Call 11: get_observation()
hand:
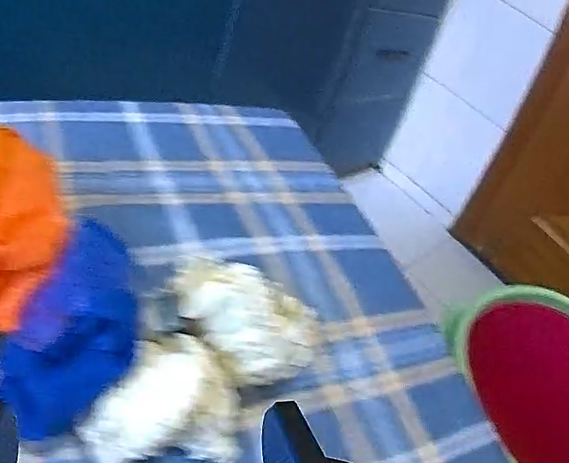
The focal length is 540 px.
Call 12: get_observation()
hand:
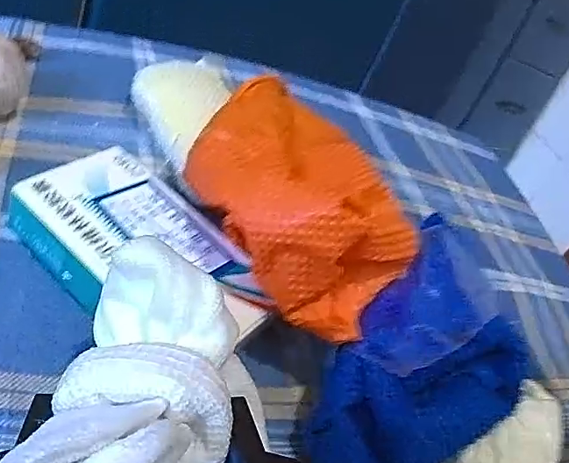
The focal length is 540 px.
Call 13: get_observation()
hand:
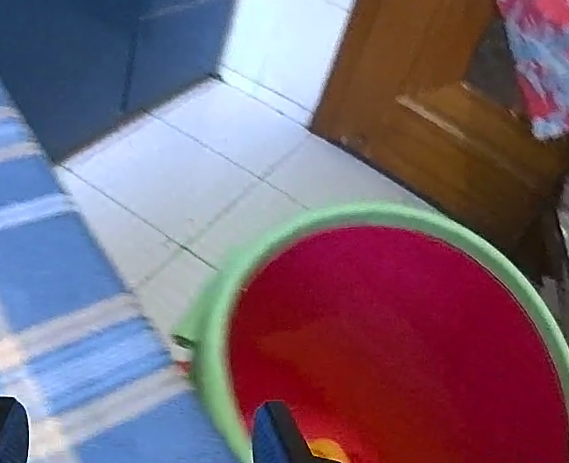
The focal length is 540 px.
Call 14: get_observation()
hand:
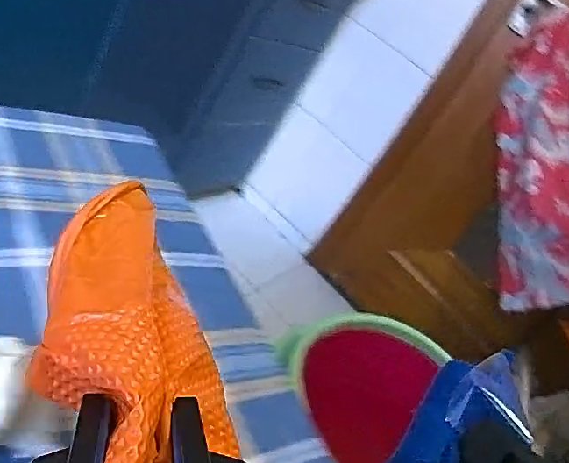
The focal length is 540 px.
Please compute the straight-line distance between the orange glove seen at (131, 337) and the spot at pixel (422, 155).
Approximately 1.33 meters
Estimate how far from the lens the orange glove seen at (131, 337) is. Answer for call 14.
Approximately 0.11 meters
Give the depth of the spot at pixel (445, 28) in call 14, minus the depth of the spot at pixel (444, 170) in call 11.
-0.22 meters
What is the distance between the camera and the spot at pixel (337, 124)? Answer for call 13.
Approximately 1.36 meters
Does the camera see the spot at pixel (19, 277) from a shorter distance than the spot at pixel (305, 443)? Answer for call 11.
No
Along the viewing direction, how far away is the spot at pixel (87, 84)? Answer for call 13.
Approximately 0.97 meters
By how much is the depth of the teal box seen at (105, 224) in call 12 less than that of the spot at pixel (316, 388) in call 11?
0.10 meters
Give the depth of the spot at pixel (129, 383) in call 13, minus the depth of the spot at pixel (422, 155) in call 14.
-1.17 meters
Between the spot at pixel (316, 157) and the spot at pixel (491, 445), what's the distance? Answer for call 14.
Approximately 1.38 meters
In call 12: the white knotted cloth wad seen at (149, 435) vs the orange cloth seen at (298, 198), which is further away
The orange cloth
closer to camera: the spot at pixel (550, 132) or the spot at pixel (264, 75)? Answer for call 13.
The spot at pixel (550, 132)
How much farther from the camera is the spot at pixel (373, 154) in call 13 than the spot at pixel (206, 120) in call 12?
1.13 meters
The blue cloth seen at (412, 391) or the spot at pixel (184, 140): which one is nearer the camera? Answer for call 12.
The blue cloth seen at (412, 391)
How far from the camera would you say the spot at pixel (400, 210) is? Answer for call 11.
Approximately 1.52 meters
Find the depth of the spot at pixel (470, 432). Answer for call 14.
Approximately 0.19 meters
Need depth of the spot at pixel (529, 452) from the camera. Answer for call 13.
Approximately 0.31 meters
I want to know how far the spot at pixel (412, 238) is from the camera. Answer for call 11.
Approximately 1.44 meters
